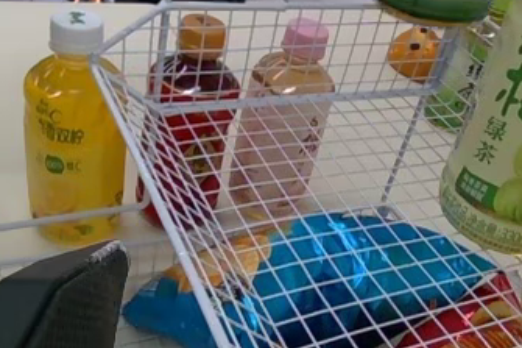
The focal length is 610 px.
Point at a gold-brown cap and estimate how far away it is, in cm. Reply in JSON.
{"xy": [200, 30], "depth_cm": 36.4}
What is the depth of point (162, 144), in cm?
26.4
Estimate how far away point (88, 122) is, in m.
0.36
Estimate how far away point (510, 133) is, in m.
0.22
